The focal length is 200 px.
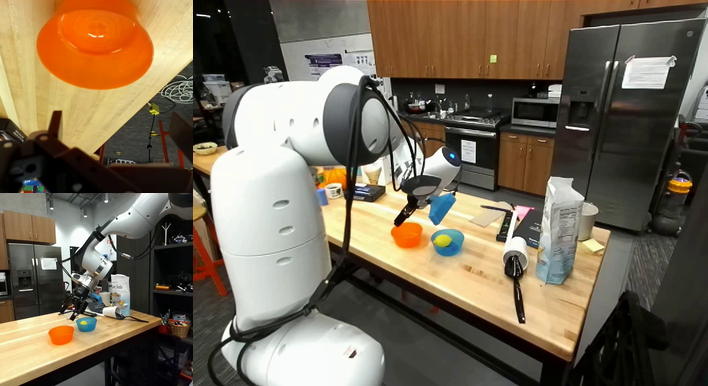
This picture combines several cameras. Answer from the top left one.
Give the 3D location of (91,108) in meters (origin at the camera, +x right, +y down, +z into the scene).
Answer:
(-0.010, 0.024, 0.405)

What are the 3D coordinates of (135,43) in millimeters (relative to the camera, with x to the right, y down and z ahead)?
(43, -60, 227)

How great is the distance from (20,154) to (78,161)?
37 millimetres

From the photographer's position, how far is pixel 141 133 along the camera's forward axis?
109.93 inches

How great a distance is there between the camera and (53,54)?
0.753 ft

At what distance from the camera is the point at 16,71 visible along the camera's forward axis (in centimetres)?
32.7

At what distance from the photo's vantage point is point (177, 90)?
196.6 cm

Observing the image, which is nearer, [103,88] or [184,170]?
[184,170]

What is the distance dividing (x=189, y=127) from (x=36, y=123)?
44.8cm

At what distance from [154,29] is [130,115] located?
21.8 cm

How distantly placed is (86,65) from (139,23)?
105 mm

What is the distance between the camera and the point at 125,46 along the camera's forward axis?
240 mm

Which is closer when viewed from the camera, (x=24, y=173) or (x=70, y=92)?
(x=24, y=173)

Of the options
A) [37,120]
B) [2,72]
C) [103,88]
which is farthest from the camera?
[37,120]

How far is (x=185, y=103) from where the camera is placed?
2.14 m

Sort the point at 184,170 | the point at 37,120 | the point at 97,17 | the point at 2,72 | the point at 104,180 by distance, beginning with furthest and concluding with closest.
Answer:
the point at 37,120, the point at 2,72, the point at 97,17, the point at 184,170, the point at 104,180

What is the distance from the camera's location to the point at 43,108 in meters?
0.43

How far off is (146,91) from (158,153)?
10.234ft

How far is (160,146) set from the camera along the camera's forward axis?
305.1 cm

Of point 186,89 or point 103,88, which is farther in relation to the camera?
point 186,89

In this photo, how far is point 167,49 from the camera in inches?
9.75

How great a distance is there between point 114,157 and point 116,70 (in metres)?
3.85

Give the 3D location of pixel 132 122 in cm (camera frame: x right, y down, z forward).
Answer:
(45.5, 33.1, 255.7)
